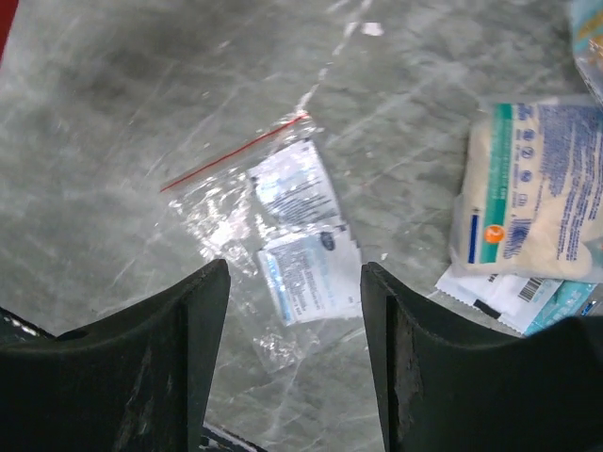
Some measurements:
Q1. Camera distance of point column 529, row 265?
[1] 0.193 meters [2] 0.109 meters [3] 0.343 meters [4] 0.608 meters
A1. [1]

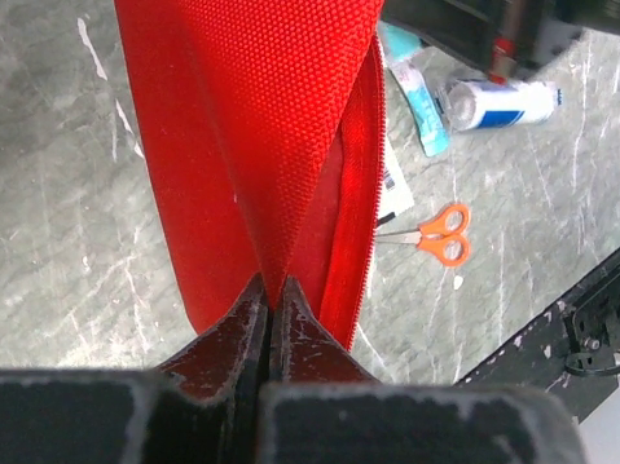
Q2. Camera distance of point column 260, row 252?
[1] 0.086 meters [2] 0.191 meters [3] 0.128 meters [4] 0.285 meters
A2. [3]

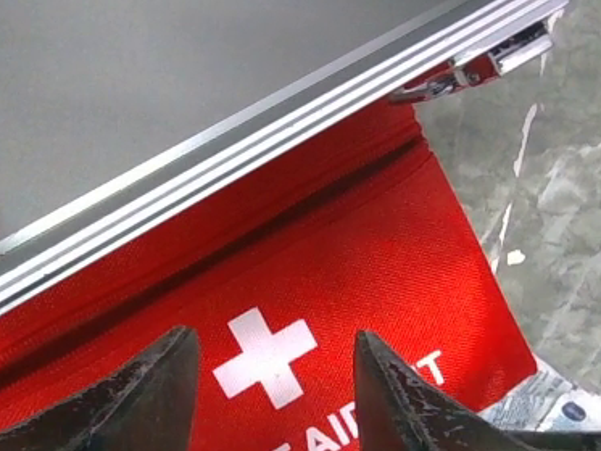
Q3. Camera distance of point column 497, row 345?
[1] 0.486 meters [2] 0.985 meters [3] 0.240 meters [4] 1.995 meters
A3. [3]

